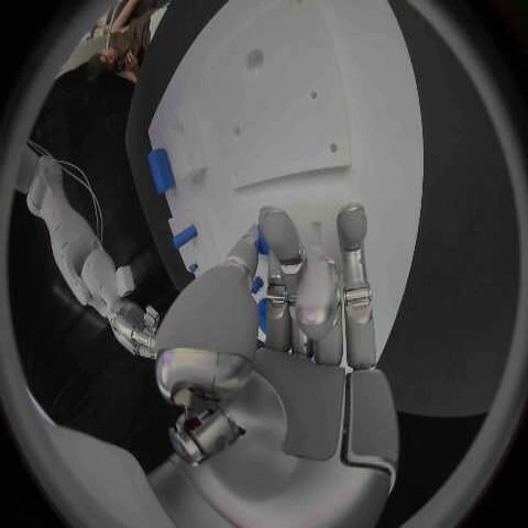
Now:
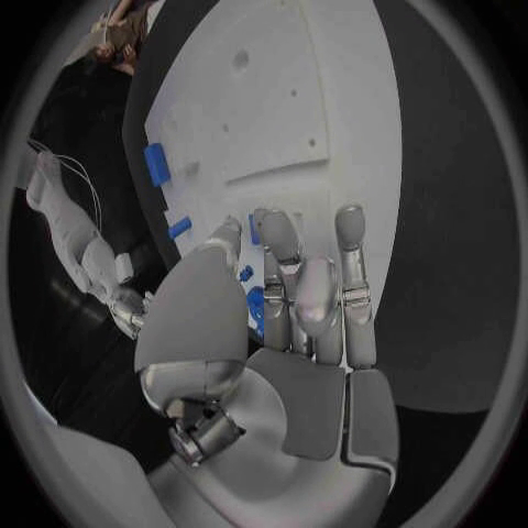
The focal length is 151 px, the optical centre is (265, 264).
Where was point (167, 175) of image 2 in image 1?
[172, 182]
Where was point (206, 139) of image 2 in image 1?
[215, 143]
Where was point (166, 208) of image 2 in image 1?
[170, 216]
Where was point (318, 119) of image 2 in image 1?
[339, 123]
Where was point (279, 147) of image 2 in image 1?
[297, 153]
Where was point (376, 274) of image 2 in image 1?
[395, 285]
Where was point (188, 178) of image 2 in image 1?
[195, 185]
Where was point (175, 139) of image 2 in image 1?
[181, 143]
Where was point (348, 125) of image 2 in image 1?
[369, 131]
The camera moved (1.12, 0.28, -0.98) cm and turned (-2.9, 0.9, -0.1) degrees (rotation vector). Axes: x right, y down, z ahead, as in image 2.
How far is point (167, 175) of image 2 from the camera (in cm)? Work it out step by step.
Match in image 1: (172, 182)
Lens distortion: too large to triangulate
Depth ≈ 21.0 cm
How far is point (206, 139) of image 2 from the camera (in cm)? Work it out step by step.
Match in image 1: (215, 143)
Lens distortion: too large to triangulate
Depth ≈ 14.1 cm
